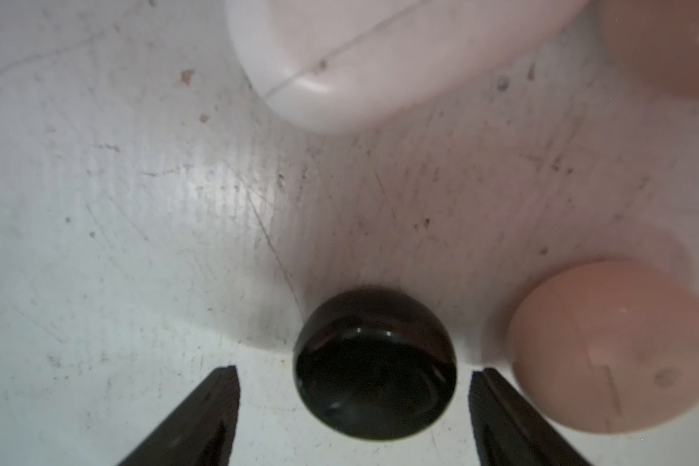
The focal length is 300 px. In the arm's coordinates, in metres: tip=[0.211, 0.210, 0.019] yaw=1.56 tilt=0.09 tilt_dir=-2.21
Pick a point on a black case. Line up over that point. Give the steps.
Black case: at (375, 365)
Going straight down, the gripper lands at: (362, 386)
Offset right in the image ~ 0.004 m
Offset up in the image ~ 0.016 m
Image right, in the arm's axes = (cos(yaw), sin(yaw)) = (cos(1.56), sin(1.56)) = (0.011, 1.000)
Image up, in the arm's axes = (-sin(yaw), cos(yaw)) = (-1.000, 0.011)
Move = offset right * image right + offset up * image up = 0.004 * (0.011, 1.000) + 0.016 * (-1.000, 0.011) = (-0.016, 0.004) m
Target = tip + move = (0.211, 0.210) + (-0.016, 0.004) = (0.195, 0.214) m
Length of the move = sqrt((-0.016)**2 + 0.004**2) = 0.016 m
Lined up to begin with (within 0.02 m)? 0.016 < 0.02, so yes
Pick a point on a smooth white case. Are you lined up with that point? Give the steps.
Smooth white case: at (400, 26)
Going straight down, the gripper lands at: (362, 386)
Offset right in the image ~ 0.006 m
Offset up in the image ~ 0.091 m
Image right, in the arm's axes = (cos(yaw), sin(yaw)) = (cos(1.56), sin(1.56)) = (0.011, 1.000)
Image up, in the arm's axes = (-sin(yaw), cos(yaw)) = (-1.000, 0.011)
Move = offset right * image right + offset up * image up = 0.006 * (0.011, 1.000) + 0.091 * (-1.000, 0.011) = (-0.091, 0.007) m
Target = tip + move = (0.211, 0.210) + (-0.091, 0.007) = (0.120, 0.217) m
Length of the move = sqrt((-0.091)**2 + 0.007**2) = 0.091 m
Lined up (within 0.02 m)? 0.091 >= 0.02, so no
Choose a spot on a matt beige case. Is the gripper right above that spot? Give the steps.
Matt beige case: at (614, 346)
Going straight down, the gripper lands at: (362, 386)
Offset right in the image ~ 0.063 m
Offset up in the image ~ 0.028 m
Image right, in the arm's axes = (cos(yaw), sin(yaw)) = (cos(1.56), sin(1.56)) = (0.011, 1.000)
Image up, in the arm's axes = (-sin(yaw), cos(yaw)) = (-1.000, 0.011)
Move = offset right * image right + offset up * image up = 0.063 * (0.011, 1.000) + 0.028 * (-1.000, 0.011) = (-0.027, 0.063) m
Target = tip + move = (0.211, 0.210) + (-0.027, 0.063) = (0.184, 0.273) m
Length of the move = sqrt((-0.027)**2 + 0.063**2) = 0.069 m
Lined up (within 0.02 m)? 0.069 >= 0.02, so no
